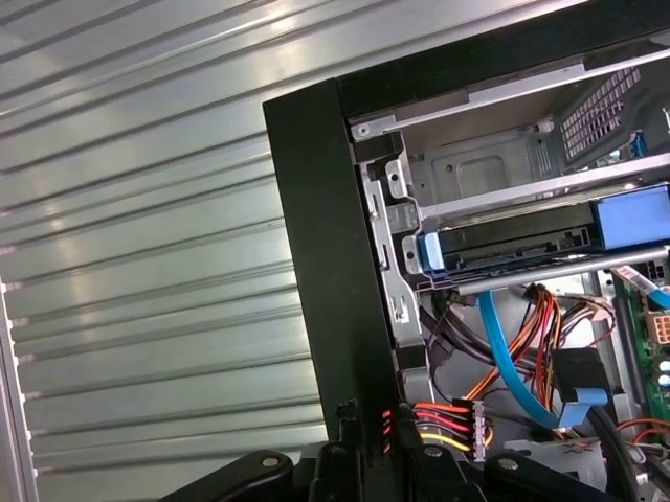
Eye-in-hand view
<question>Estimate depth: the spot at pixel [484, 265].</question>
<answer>18.9cm or so.</answer>
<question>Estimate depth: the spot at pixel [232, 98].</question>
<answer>38.4cm or so.</answer>
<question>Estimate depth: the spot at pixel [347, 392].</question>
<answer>18.2cm or so.</answer>
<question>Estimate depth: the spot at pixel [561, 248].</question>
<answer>18.0cm or so.</answer>
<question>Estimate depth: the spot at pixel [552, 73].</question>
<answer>16.6cm or so.</answer>
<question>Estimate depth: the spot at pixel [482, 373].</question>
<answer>33.2cm or so.</answer>
